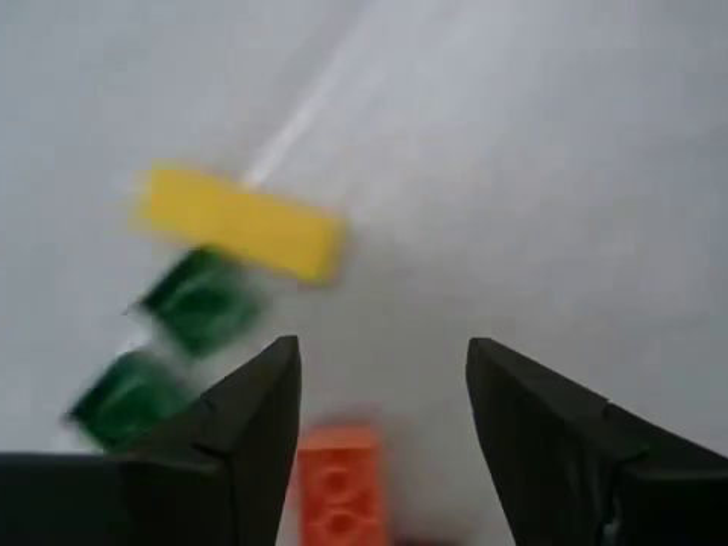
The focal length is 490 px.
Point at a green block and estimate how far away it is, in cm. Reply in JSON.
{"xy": [202, 302], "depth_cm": 19.1}
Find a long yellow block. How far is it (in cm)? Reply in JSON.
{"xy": [276, 232], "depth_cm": 18.3}
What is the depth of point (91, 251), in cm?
20.5
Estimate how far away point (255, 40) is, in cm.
19.9
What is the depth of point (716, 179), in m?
0.192
